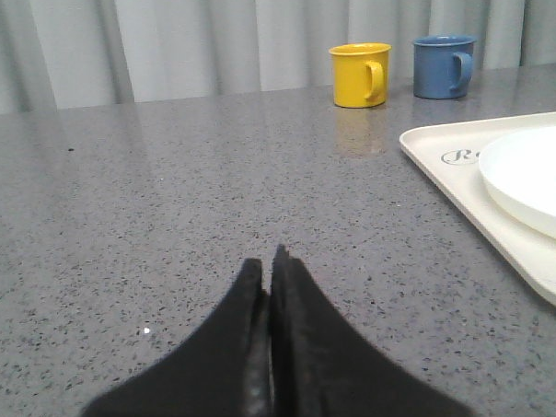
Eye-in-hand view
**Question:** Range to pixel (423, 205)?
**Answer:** about 12.6 inches

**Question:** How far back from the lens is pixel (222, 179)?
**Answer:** about 15.6 inches

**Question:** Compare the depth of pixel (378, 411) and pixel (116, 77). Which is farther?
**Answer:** pixel (116, 77)

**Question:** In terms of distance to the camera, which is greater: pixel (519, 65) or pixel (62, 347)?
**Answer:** pixel (519, 65)

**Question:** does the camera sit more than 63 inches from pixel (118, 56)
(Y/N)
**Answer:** N

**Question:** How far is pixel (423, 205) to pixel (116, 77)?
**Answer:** about 22.1 inches

